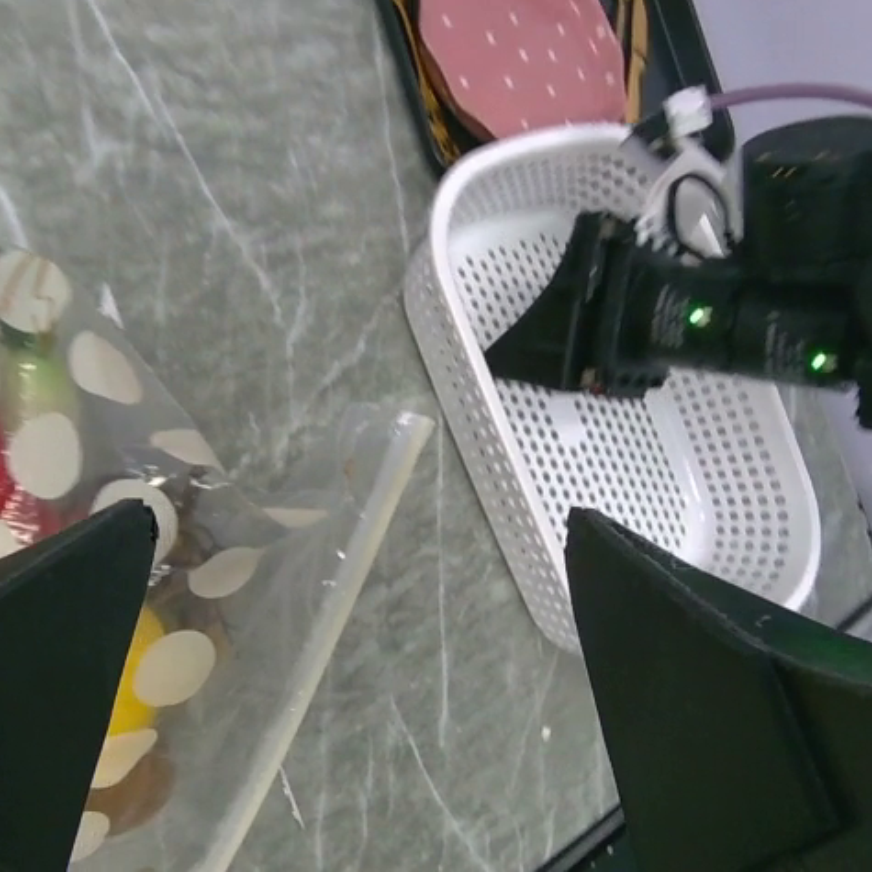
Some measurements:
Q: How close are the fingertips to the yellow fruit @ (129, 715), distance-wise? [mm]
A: 148 mm
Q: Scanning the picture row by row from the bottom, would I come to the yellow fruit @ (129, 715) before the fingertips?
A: yes
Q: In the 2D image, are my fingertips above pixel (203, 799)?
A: yes
